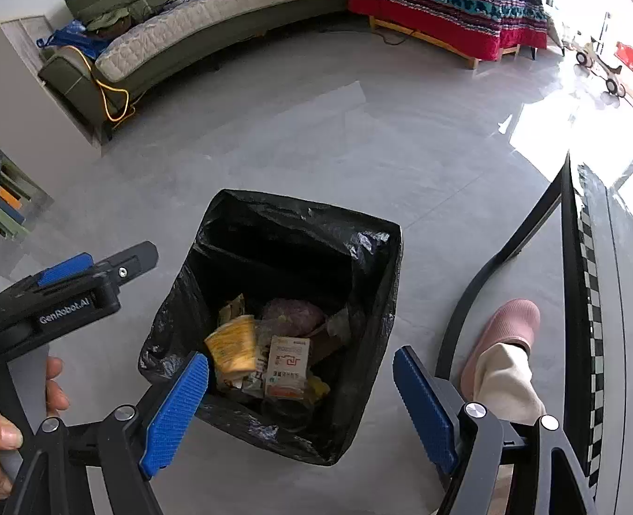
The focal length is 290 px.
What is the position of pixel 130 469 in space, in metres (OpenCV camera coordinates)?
(-0.044, 0.050, 0.044)

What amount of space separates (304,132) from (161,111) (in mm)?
807

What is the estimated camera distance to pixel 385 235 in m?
0.406

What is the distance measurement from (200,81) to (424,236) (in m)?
1.314

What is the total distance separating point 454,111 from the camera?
2.846ft

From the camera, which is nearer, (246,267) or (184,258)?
(246,267)

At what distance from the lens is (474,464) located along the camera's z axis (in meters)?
0.049

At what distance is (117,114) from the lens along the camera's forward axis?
0.986 meters

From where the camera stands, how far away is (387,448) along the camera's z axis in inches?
17.73

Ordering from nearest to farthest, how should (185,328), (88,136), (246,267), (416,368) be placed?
1. (416,368)
2. (185,328)
3. (246,267)
4. (88,136)

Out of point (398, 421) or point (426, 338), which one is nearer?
point (398, 421)

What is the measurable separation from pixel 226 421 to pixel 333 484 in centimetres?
29.4

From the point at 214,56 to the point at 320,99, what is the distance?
930 millimetres

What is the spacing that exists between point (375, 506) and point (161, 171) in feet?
3.790

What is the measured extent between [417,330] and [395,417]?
0.181 meters

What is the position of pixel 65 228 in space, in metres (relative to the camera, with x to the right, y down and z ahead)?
(-1.064, -0.149, 0.872)

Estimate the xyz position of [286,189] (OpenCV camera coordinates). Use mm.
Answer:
(-81, -184, 761)

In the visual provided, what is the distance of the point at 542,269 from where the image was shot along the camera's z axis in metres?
0.568

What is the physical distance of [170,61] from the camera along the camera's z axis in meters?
1.002

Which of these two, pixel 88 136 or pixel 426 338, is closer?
pixel 426 338

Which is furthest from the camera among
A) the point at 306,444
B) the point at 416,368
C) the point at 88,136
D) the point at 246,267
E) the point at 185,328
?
the point at 88,136

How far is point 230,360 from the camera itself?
39.5 centimetres

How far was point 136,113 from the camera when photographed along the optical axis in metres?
1.176
